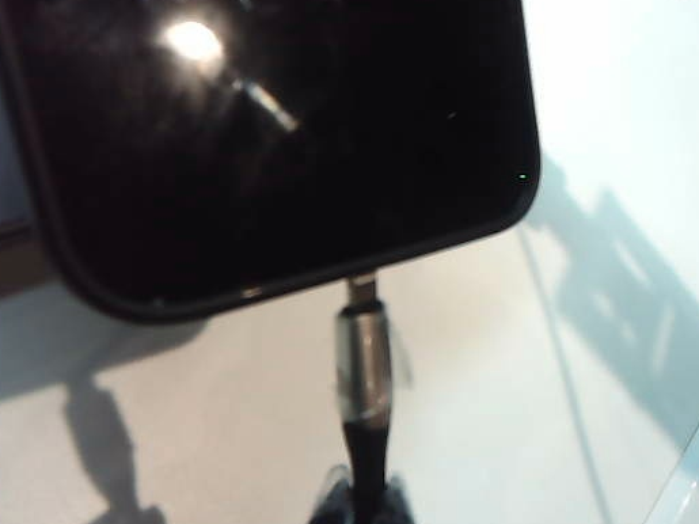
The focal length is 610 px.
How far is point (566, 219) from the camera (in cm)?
31.5
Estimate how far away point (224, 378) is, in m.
0.17
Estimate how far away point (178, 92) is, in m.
0.08
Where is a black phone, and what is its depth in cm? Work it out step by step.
Location: (261, 111)
Edges: (14, 123), (535, 123)
Span in the image = 535 - 14 = 521 px
True span ~ 7.9 cm
Distance = focal length * true span / span in the image = 610 * 7.9 / 521 = 9.2 cm
